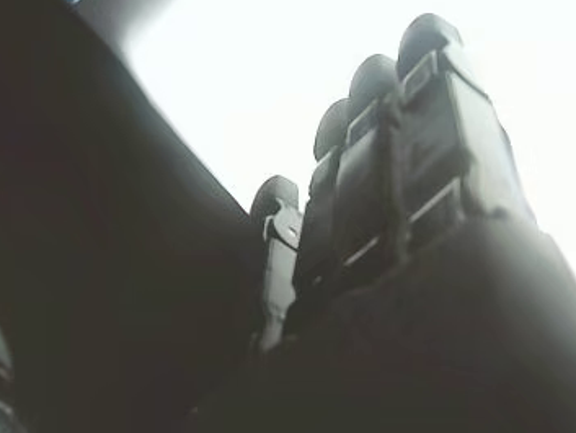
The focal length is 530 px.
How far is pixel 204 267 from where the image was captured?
0.763m

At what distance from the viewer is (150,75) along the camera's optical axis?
1.969 ft

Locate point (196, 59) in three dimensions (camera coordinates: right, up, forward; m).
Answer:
(-0.090, 0.155, 0.549)

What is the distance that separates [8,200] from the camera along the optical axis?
2.403ft

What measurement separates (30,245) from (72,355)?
0.535 ft

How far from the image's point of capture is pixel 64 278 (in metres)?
0.749

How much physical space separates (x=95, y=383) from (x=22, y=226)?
0.790ft

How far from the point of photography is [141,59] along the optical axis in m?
0.587

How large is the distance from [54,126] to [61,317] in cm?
25.9

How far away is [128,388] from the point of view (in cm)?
77.7

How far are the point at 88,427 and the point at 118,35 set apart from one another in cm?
54.1

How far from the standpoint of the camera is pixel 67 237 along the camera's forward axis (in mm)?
743

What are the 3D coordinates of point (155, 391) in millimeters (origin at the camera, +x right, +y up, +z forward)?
(-194, -257, 784)

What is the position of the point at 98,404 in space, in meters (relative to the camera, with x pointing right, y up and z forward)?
(-0.272, -0.271, 0.772)

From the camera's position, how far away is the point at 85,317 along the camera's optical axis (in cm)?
75.8

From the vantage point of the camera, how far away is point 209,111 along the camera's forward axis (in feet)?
1.982
